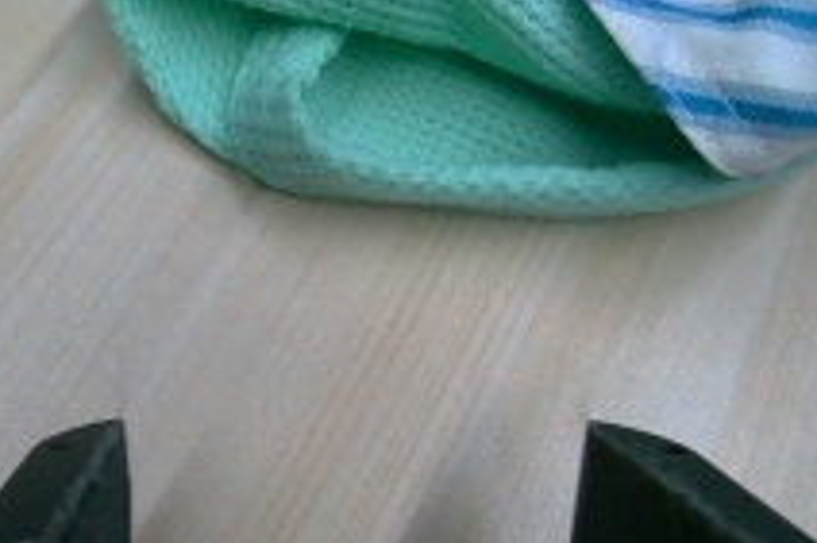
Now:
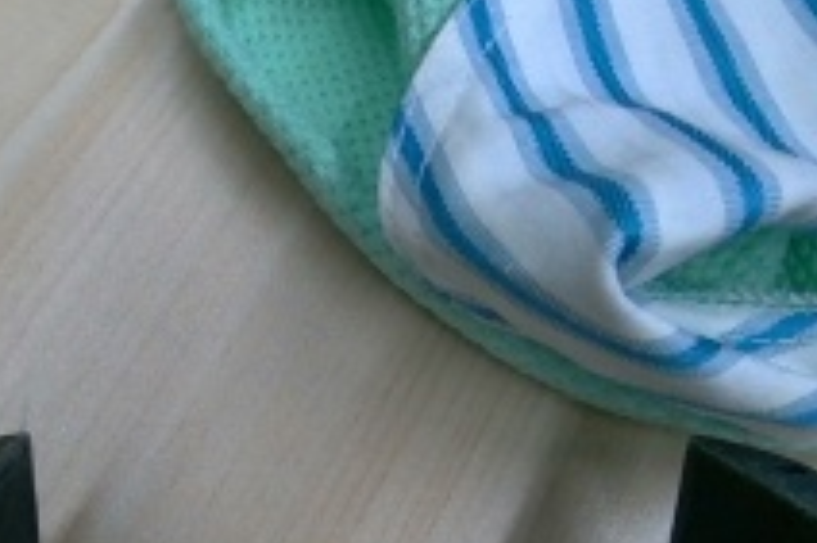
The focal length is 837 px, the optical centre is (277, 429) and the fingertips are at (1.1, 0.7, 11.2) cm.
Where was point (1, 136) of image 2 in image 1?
out of view
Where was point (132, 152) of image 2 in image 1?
[70, 195]
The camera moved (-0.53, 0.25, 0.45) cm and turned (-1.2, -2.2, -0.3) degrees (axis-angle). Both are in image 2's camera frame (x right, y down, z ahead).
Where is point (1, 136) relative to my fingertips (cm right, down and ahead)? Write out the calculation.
Same point in image 1: out of view, so can't triangulate
Depth by eye ≈ 12.6 cm
Right of the camera = (x − centre x) × depth ÷ focal length = (1 − 277) × 12.6 ÷ 837 = -4.2 cm
Down from the camera = (y − centre y) × depth ÷ focal length = (136 − 429) × 12.6 ÷ 837 = -4.4 cm
Offset = (right, down, depth) − fingertips = (-4.2, -4.4, 12.6) − (1.1, 0.7, 11.2) = (-5.3, -5.1, 1.4) cm
Would the fingertips close on that exact spot? no
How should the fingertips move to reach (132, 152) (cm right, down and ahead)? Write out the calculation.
Same point in image 1: (70, 195)
Lens distortion: small
Without the rotation = (70, 195) rotated by (1.2, 2.2, 0.3) degrees = (104, 177)
Disparity in x = 104 − 132 = -28 px
Pixels from centre = 104 − 277 = -173 px
Depth = (focal length × move right − pixels from centre × move ahead) ÷ disparity = (837 × (-0.53) − (-173) × 0.45) ÷ (-28) = (-443.61 − (-77.85)) ÷ (-28) = -365.76 ÷ (-28) = 13.1 cm
Right of the camera = (x − centre x) × depth ÷ focal length = (132 − 277) × 13.1 ÷ 837 = -2.3 cm
Down from the camera = (y − centre y) × depth ÷ focal length = (152 − 429) × 13.1 ÷ 837 = -4.3 cm
Offset = (right, down, depth) − fingertips = (-2.3, -4.3, 13.1) − (1.1, 0.7, 11.2) = (-3.4, -5.0, 1.9) cm
Would the fingertips close on that exact spot? no
